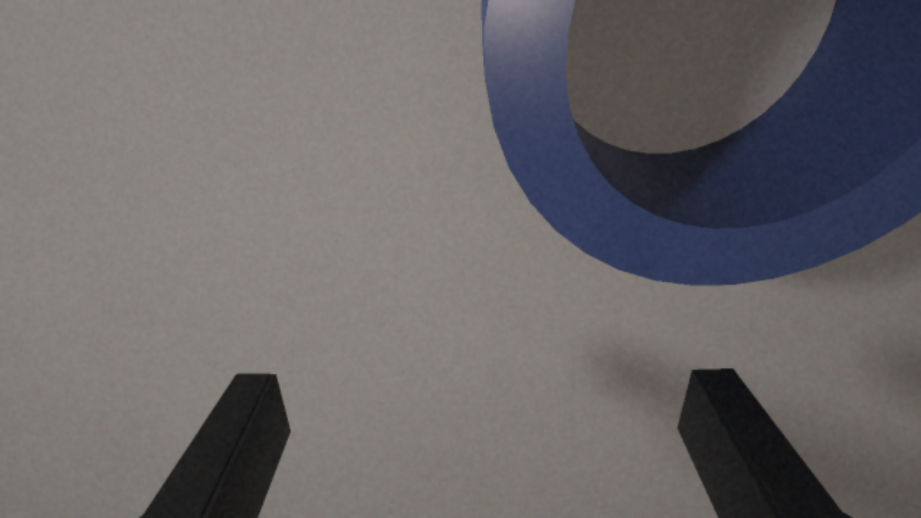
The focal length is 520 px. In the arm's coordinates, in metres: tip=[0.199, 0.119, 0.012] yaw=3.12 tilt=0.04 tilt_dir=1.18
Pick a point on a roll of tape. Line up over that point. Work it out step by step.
Roll of tape: at (737, 184)
Spot straight below the gripper: (479, 231)
Gap right in the picture ≈ 0.064 m
Gap up in the picture ≈ 0.026 m
Picture right, in the arm's axes = (cos(yaw), sin(yaw)) = (cos(3.12), sin(3.12)) = (-1.000, 0.022)
Picture up, in the arm's axes = (-sin(yaw), cos(yaw)) = (-0.022, -1.000)
Move = gap right · picture right + gap up · picture up = 0.064 · (-1.000, 0.022) + 0.026 · (-0.022, -1.000) = (-0.065, -0.025) m
New position = tip + move = (0.199, 0.119) + (-0.065, -0.025) = (0.134, 0.094) m
Distance to move = √((-0.065)² + (-0.025)²) = 0.070 m
Lined up before moving (within 0.02 m)? 0.070 ≥ 0.02, so no
